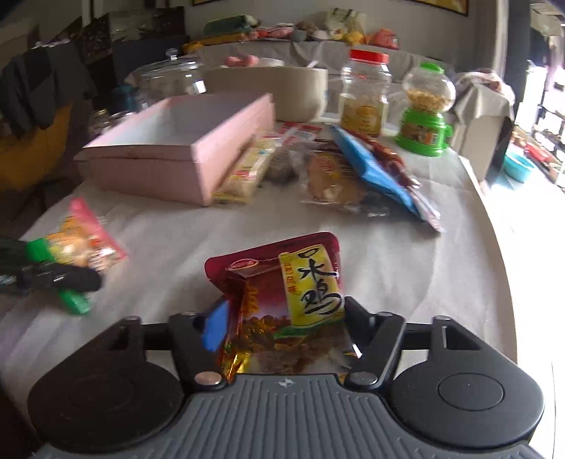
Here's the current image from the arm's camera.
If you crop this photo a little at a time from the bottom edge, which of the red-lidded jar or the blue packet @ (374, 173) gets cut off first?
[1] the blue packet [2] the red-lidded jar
[1]
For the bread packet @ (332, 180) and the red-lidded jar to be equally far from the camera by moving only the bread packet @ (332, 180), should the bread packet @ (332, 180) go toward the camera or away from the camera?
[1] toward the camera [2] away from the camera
[2]
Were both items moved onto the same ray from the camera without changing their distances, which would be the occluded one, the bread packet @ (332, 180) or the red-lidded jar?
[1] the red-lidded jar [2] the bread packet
[1]
